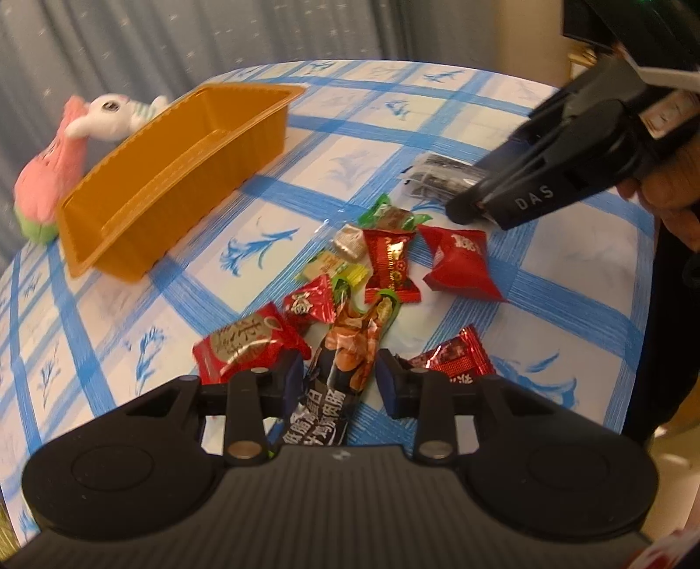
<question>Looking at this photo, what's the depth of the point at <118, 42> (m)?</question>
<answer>About 0.460m from the camera.</answer>
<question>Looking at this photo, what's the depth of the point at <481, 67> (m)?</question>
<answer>About 1.064m from the camera.</answer>
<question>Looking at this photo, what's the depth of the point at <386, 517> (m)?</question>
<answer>About 0.043m from the camera.</answer>
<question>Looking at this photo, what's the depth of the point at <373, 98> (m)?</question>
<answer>About 0.363m from the camera.</answer>
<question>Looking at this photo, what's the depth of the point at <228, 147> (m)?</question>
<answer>About 0.258m from the camera.</answer>
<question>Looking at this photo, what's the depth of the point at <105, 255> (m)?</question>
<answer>About 0.208m from the camera.</answer>
